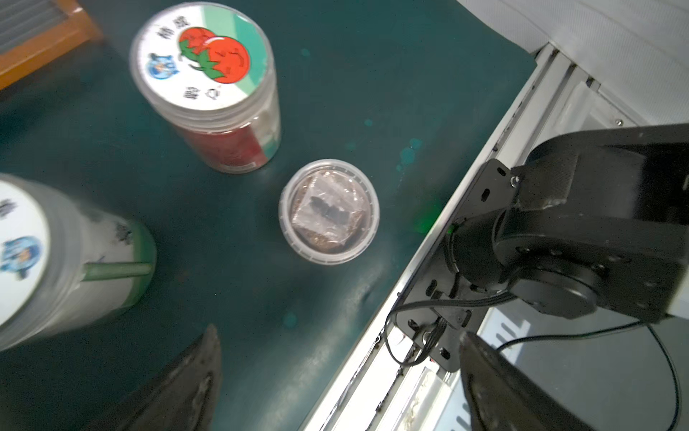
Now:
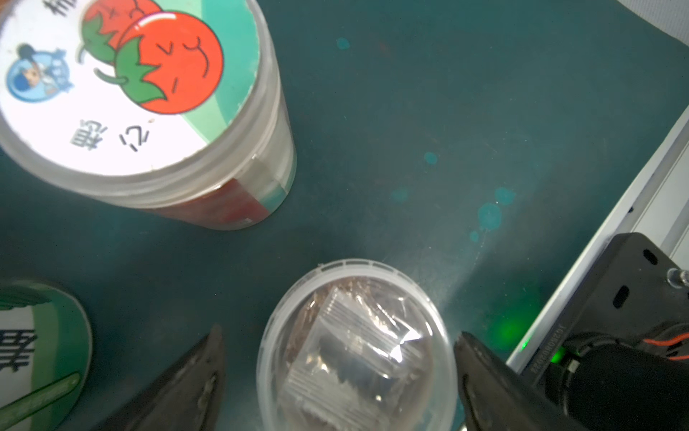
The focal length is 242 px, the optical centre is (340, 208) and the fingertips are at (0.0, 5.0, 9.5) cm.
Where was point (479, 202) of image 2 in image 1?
[400, 148]
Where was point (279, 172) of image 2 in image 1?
[274, 127]
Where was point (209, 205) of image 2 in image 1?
[239, 138]
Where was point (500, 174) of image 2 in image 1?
[412, 130]
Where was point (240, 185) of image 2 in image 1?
[252, 130]
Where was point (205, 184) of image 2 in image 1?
[244, 118]
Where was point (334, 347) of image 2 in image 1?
[318, 201]
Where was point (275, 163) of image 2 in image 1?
[272, 120]
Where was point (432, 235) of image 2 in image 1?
[372, 168]
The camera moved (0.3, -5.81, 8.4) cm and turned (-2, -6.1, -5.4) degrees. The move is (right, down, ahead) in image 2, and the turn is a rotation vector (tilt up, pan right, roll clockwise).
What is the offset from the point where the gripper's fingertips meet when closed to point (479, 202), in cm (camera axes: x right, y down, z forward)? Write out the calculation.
In image 1: (400, 148)
Lens distortion: small, but non-square pixels can throw off triangulation
Depth ≈ 16.4 cm
Right of the camera = (x - centre x) × depth / focal length = (479 - 340) × 16.4 / 242 = 9.4 cm
Down from the camera = (y - centre y) × depth / focal length = (202 - 208) × 16.4 / 242 = -0.4 cm
From the fingertips = (right, down, depth) - fingertips = (9.4, -0.4, 16.4) - (0.0, 5.0, 9.5) = (9.4, -5.4, 6.9) cm
Would the fingertips close on that exact spot? no
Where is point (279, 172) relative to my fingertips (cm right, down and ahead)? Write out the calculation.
In image 1: (274, 127)
Lens distortion: small, but non-square pixels can throw off triangulation
Depth ≈ 12.0 cm
Right of the camera ≈ -3.0 cm
Down from the camera ≈ -1.6 cm
From the fingertips = (right, down, depth) - fingertips = (-3.0, -1.6, 12.0) - (0.0, 5.0, 9.5) = (-3.0, -6.6, 2.5) cm
Would the fingertips close on that exact spot? no
